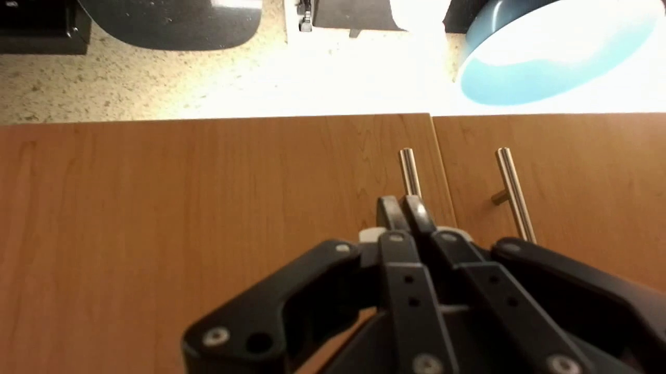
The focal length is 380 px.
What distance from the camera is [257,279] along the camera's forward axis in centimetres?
28.0

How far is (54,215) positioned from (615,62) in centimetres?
83.2

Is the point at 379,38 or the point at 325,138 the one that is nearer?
the point at 325,138

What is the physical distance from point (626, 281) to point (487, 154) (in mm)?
264

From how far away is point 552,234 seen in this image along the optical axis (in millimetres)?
337

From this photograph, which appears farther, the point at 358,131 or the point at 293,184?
the point at 358,131

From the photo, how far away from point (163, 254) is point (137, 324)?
0.049 metres

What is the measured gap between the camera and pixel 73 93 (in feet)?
2.020

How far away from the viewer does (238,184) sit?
0.304 meters

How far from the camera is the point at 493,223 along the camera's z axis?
33.1 centimetres

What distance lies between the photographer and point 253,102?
2.206 ft

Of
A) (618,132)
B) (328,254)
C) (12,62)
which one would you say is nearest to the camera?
(328,254)

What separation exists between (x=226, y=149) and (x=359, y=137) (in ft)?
0.371

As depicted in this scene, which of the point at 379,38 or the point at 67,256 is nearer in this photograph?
the point at 67,256

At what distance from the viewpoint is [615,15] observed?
2.080ft

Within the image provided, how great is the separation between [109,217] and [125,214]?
0.011 meters

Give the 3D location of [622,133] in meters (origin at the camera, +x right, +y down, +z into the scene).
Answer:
(0.293, -0.055, 0.390)

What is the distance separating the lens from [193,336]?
0.083 metres

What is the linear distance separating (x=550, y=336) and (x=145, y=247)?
27.0cm

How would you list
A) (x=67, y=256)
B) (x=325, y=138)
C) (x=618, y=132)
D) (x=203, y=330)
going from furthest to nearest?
(x=618, y=132)
(x=325, y=138)
(x=67, y=256)
(x=203, y=330)

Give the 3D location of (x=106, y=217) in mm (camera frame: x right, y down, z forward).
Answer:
(-167, 22, 279)

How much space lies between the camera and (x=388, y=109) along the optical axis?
2.356ft

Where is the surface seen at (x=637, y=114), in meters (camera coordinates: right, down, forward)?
(0.318, -0.077, 0.402)
